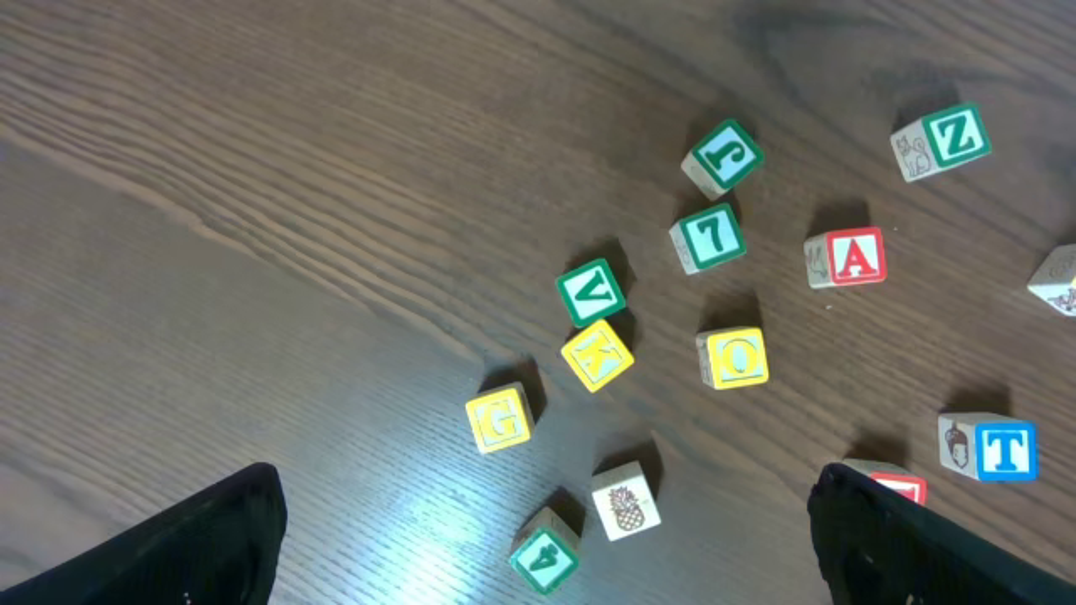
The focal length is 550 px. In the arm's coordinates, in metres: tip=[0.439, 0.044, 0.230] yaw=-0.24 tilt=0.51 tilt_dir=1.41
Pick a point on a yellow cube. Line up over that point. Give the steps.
Yellow cube: at (596, 353)
Spot straight below the gripper: (555, 378)
Error right in the picture ≈ 0.023 m
Error up in the picture ≈ 0.017 m
Picture right, in the arm's axes = (cos(yaw), sin(yaw)) = (cos(-0.24), sin(-0.24)) = (0.971, -0.238)
Picture up, in the arm's axes = (-sin(yaw), cos(yaw)) = (0.238, 0.971)
Move = error right × picture right + error up × picture up = 0.023 × (0.971, -0.238) + 0.017 × (0.238, 0.971) = (0.026, 0.011) m
New position = tip + move = (0.439, 0.044) + (0.026, 0.011) = (0.465, 0.055) m
Length of the move = √(0.026² + 0.011²) = 0.028 m
Lined up before moving (within 0.02 m)? 0.028 ≥ 0.02, so no
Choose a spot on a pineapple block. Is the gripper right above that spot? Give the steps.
Pineapple block: at (626, 503)
Spot straight below the gripper: (555, 378)
Error right in the picture ≈ 0.039 m
Error up in the picture ≈ -0.064 m
Picture right, in the arm's axes = (cos(yaw), sin(yaw)) = (cos(-0.24), sin(-0.24)) = (0.971, -0.238)
Picture up, in the arm's axes = (-sin(yaw), cos(yaw)) = (0.238, 0.971)
Move = error right × picture right + error up × picture up = 0.039 × (0.971, -0.238) + (-0.064) × (0.238, 0.971) = (0.023, -0.071) m
New position = tip + move = (0.439, 0.044) + (0.023, -0.071) = (0.462, -0.027) m
Length of the move = √(0.023² + (-0.071)²) = 0.075 m
Lined up (within 0.02 m)? 0.075 ≥ 0.02, so no
